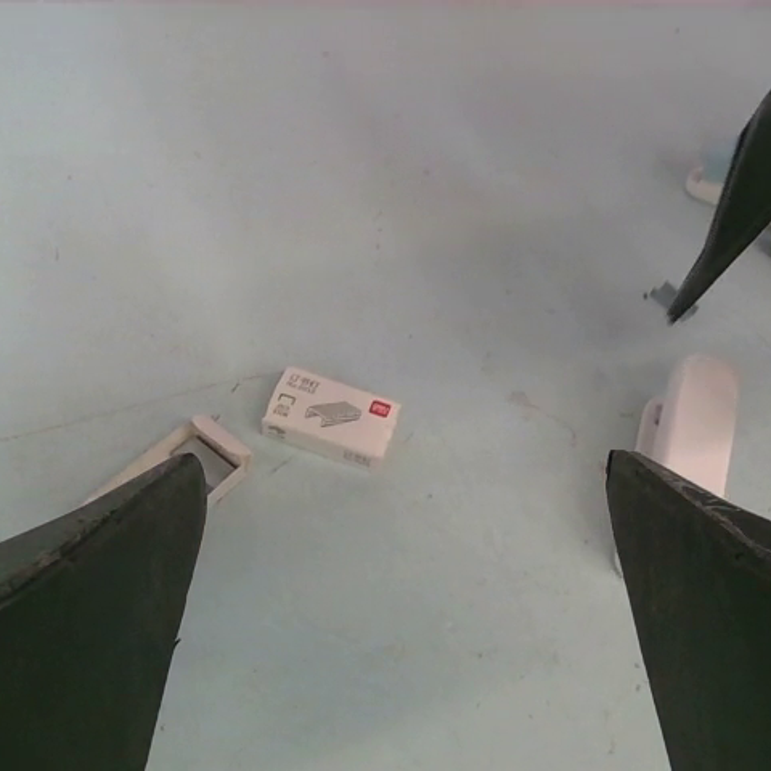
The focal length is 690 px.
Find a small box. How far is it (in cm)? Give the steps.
Location: (331, 418)
Edge pixels: (271, 398), (391, 439)
Size in the image = √((391 − 271)² + (439 − 398)²) = 127 px
True size ≈ 5.5 cm
Distance from the camera = focal length × true size ÷ size in the image = 690 × 5.5 ÷ 127 = 29.9 cm
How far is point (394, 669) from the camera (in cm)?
25.4
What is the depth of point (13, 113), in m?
0.423
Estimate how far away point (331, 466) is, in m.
0.303
